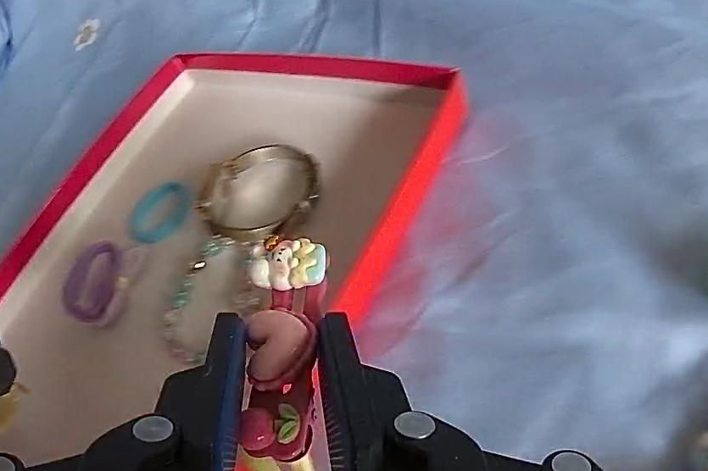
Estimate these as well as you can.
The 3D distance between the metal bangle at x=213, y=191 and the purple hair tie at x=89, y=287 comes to 3 inches.
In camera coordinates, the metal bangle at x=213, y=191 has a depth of 10 inches.
